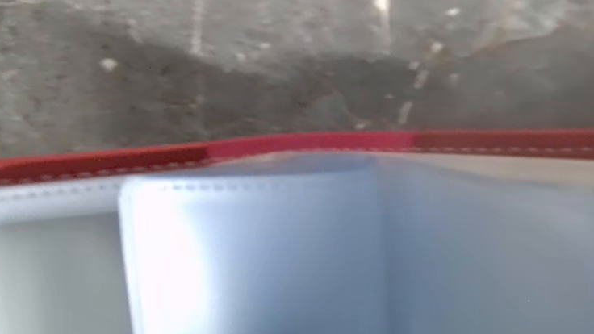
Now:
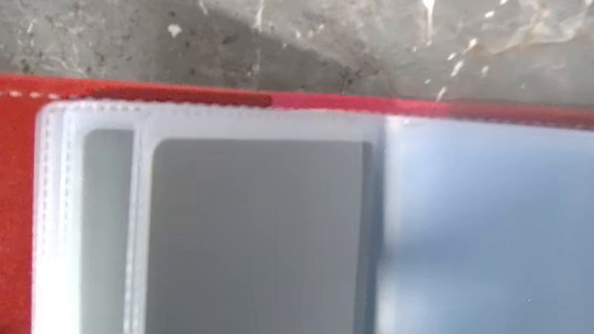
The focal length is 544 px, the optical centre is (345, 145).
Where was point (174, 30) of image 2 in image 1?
[109, 64]
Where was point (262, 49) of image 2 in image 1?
[204, 77]
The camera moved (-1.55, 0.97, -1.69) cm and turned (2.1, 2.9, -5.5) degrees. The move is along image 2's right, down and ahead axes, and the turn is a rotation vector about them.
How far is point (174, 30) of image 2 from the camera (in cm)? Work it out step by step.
In image 1: (109, 64)
Lens distortion: small, but non-square pixels can throw off triangulation
Depth by eye ≈ 14.2 cm
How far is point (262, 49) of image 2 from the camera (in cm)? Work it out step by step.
In image 1: (204, 77)
Lens distortion: small
Corrected for the turn = (204, 77) rotated by (-2.1, -2.9, 5.5) degrees = (181, 82)
Shift in x = 181 − 262 = -81 px
Pixels from centre = 181 − 345 = -164 px
Depth = (focal length × move right − pixels from centre × move ahead) / shift = (544 × (-1.55) − (-164) × (-1.69)) / (-81) = (-843.2 − 277.16) / (-81) = -1120.36 / (-81) = 13.8 cm
